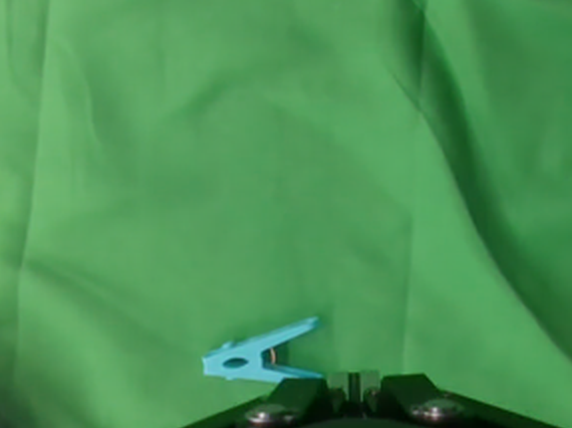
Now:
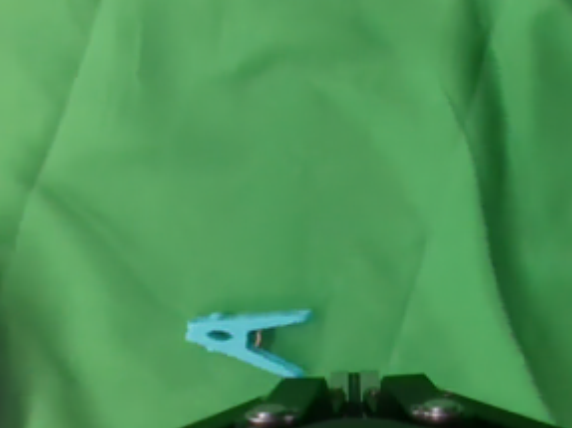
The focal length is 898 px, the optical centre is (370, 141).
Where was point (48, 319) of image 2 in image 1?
[68, 386]
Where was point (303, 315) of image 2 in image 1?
[311, 323]
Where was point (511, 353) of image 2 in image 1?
[517, 310]
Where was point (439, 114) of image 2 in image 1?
[394, 99]
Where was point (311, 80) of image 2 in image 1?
[264, 96]
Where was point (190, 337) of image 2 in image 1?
[208, 371]
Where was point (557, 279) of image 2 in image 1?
[544, 229]
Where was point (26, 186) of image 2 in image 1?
[15, 265]
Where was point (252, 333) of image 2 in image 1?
[265, 352]
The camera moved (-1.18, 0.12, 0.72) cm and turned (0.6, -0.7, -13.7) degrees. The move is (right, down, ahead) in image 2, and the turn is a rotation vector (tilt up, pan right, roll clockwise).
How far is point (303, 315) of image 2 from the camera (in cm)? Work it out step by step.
In image 1: (311, 323)
Lens distortion: small
With the camera's turn undone = (311, 323) rotated by (-0.6, 0.7, 13.7) degrees = (279, 315)
Parallax in x = 279 - 303 = -24 px
Pixels from centre = 279 - 370 = -91 px
Depth = (focal length · move right - pixels from centre · move ahead) / parallax = (898 · (-1.18) - (-91) · 0.72) / (-24) = (-1059.64 - (-65.52)) / (-24) = -994.12 / (-24) = 41.4 cm
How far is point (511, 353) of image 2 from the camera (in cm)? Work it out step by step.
In image 1: (517, 310)
Lens distortion: small
With the camera's turn undone = (517, 310) rotated by (-0.6, 0.7, 13.7) degrees = (483, 351)
Parallax in x = 483 - 511 = -28 px
Pixels from centre = 483 - 370 = 113 px
Depth = (focal length · move right - pixels from centre · move ahead) / parallax = (898 · (-1.18) - 113 · 0.72) / (-28) = (-1059.64 - 81.36) / (-28) = -1141 / (-28) = 40.8 cm
